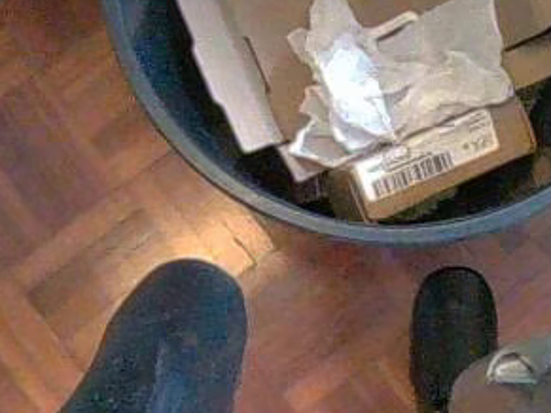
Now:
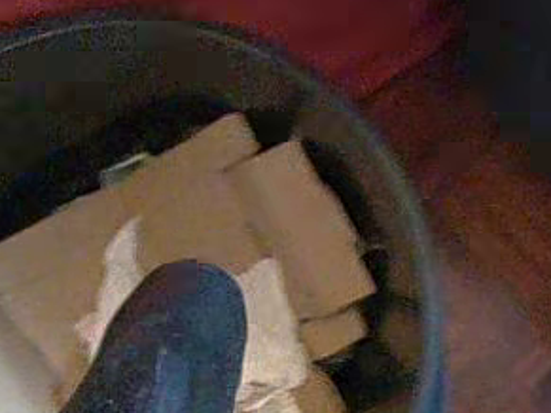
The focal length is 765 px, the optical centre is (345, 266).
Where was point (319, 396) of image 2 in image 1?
[516, 121]
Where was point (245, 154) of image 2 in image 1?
out of view
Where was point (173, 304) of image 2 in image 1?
on the gripper
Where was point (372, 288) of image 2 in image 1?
out of view
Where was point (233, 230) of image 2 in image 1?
out of view
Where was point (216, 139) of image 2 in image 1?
out of view
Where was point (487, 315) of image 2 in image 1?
out of view
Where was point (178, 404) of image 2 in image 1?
on the gripper
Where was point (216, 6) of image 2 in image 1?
out of view
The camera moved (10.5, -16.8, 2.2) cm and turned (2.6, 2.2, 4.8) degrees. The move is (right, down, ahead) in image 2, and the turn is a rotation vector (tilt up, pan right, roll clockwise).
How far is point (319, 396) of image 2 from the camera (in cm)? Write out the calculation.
Same point in image 1: (516, 121)
Lens distortion: small
With the camera's turn undone = (516, 121) rotated by (-2.6, -2.2, -4.8) degrees = (473, 145)
Disparity in y = 145 - 396 = -251 px
Pixels from centre = 145 - 266 = -121 px
Depth = (focal length * move down - pixels from centre * move ahead) / disparity = (765 * (-16.8) - (-121) * 2.2) / (-251) = (-12852 - (-266.2)) / (-251) = -12585.8 / (-251) = 50.1 cm
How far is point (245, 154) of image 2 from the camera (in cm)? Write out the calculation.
Same point in image 1: out of view, so can't triangulate
Depth: about 47.8 cm
